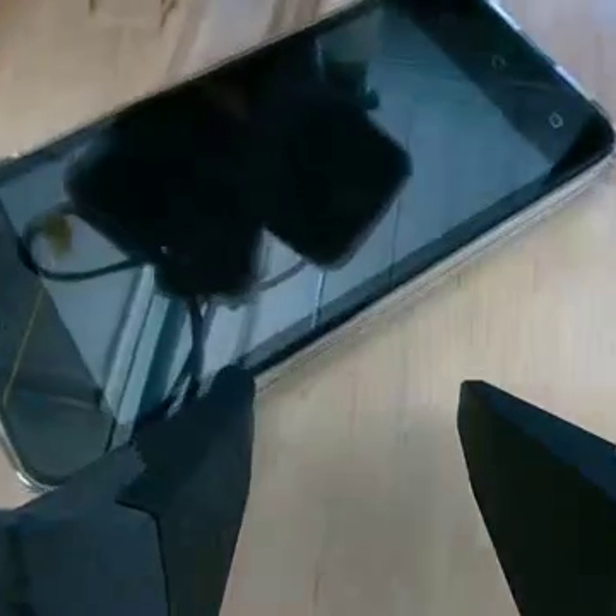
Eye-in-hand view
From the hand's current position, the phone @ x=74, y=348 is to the left.
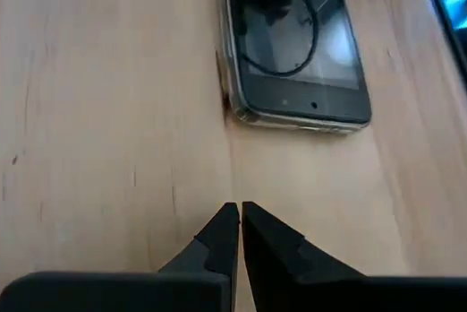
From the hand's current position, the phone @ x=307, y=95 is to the right.
